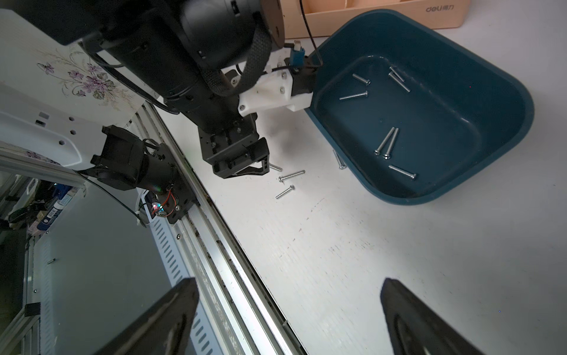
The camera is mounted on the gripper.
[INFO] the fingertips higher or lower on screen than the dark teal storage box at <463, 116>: lower
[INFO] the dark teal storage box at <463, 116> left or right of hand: right
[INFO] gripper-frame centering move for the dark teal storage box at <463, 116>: 8.7 inches to the right and 1.6 inches up
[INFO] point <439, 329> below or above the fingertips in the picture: below
